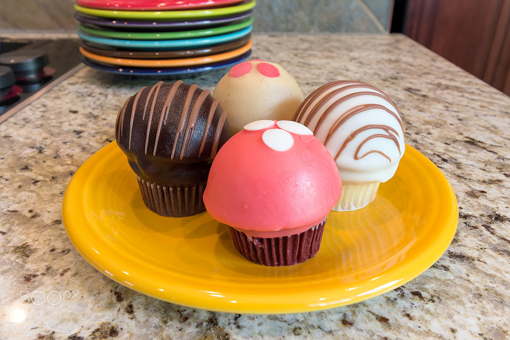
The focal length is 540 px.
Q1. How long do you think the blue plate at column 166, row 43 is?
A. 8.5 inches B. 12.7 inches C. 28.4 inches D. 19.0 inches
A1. A. 8.5 inches

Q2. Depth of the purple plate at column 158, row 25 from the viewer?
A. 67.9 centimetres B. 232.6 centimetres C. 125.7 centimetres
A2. A. 67.9 centimetres

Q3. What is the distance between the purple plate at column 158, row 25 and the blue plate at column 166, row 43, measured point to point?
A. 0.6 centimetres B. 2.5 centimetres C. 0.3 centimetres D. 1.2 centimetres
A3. B. 2.5 centimetres

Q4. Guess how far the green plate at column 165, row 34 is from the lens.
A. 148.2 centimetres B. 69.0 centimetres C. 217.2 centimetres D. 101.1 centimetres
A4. B. 69.0 centimetres

